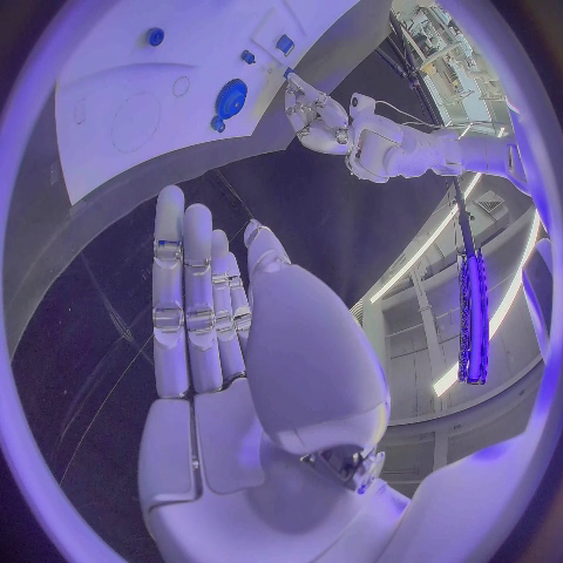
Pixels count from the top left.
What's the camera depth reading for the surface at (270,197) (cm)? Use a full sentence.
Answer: Looking through the camera, the surface at (270,197) is about 95.8 centimetres away.
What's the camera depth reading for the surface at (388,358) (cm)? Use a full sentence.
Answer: Looking through the camera, the surface at (388,358) is about 207.0 centimetres away.
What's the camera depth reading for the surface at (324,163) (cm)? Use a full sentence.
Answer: Looking through the camera, the surface at (324,163) is about 83.0 centimetres away.
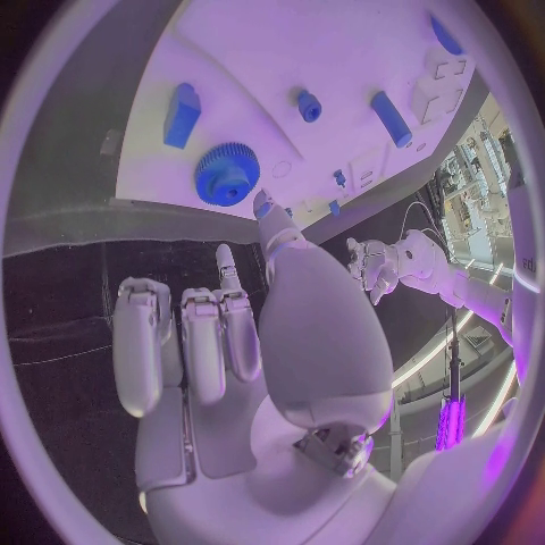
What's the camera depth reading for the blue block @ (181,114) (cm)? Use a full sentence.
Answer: Looking through the camera, the blue block @ (181,114) is about 4.9 centimetres away.
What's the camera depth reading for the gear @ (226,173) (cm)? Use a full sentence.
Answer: Looking through the camera, the gear @ (226,173) is about 10.9 centimetres away.
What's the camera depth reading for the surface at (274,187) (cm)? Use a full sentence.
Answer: Looking through the camera, the surface at (274,187) is about 18.5 centimetres away.
